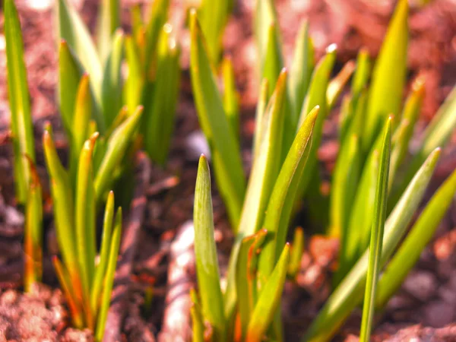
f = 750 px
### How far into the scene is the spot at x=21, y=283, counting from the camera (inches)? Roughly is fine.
The camera is 11 in from the spot at x=21, y=283.

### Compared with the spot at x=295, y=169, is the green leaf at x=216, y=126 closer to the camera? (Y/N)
N

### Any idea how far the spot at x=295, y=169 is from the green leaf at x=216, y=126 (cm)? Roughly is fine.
About 5 cm.

